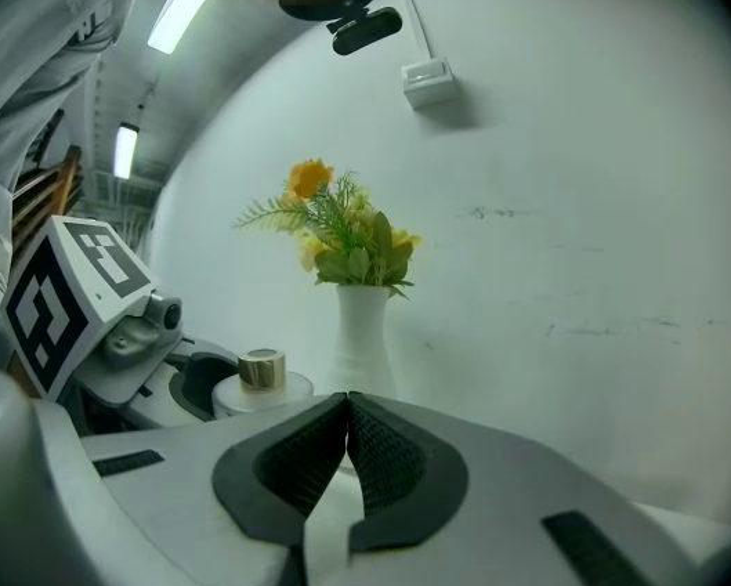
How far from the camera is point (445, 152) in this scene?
27.2 centimetres

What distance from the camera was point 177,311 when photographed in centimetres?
11.2

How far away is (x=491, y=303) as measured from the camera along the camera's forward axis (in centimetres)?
25.0

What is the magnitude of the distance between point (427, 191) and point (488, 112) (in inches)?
6.61

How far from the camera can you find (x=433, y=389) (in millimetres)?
281

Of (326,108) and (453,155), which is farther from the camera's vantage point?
(326,108)

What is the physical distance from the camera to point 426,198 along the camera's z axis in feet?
0.950

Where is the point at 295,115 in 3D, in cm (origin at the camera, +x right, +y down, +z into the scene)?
(-18.6, -47.8, 43.7)

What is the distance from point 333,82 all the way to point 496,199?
0.492 meters

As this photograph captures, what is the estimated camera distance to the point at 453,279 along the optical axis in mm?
274

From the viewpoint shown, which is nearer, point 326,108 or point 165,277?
point 326,108

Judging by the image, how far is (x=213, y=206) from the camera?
642mm

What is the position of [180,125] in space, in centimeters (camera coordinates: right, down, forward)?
(-158.4, -142.4, 108.8)

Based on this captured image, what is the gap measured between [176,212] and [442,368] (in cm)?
149.6

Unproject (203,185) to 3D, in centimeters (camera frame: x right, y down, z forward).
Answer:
(-71.4, -46.7, 71.1)

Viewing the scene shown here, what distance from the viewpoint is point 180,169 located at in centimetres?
98.9

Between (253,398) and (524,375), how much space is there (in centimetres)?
29.1

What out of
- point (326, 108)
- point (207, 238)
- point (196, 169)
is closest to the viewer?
point (326, 108)

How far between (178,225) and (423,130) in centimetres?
124.8

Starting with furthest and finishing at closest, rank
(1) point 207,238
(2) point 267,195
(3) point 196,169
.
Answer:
(3) point 196,169, (1) point 207,238, (2) point 267,195

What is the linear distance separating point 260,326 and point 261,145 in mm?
528

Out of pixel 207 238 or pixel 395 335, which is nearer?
pixel 395 335

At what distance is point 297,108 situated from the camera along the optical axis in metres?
0.433
